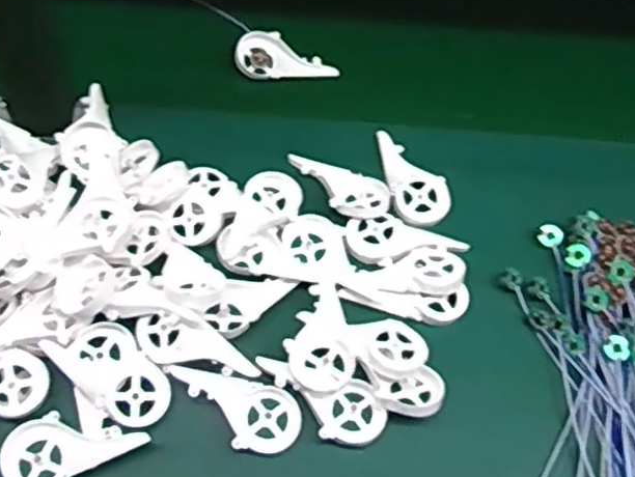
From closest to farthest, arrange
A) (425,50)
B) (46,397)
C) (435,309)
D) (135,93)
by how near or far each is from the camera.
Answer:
(46,397) < (435,309) < (135,93) < (425,50)

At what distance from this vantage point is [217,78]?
645 mm

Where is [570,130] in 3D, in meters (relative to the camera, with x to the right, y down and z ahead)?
(0.227, -0.098, 0.638)

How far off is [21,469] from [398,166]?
37.0 cm

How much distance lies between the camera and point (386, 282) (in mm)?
533

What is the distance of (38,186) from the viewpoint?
1.699ft

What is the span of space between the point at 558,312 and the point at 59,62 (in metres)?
0.462

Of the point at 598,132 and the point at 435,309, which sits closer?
the point at 435,309

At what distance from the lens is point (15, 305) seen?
1.596ft

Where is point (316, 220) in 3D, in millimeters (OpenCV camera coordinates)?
(-1, -15, 559)

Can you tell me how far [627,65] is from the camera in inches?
26.86

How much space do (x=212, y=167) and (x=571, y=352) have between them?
0.314 meters

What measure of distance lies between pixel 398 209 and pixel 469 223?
0.060 metres

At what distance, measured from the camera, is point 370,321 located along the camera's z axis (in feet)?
1.700

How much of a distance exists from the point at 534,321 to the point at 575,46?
303 millimetres

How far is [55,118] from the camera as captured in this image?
58.9cm

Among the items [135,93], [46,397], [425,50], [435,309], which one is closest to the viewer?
[46,397]

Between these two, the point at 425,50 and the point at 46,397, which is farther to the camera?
the point at 425,50

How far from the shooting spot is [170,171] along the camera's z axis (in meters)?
0.554

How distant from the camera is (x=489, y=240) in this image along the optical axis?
0.568 metres

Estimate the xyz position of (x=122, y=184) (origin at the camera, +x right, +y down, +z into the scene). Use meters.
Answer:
(-0.153, -0.043, 0.538)

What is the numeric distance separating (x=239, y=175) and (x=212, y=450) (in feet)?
0.744

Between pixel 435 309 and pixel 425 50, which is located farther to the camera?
pixel 425 50
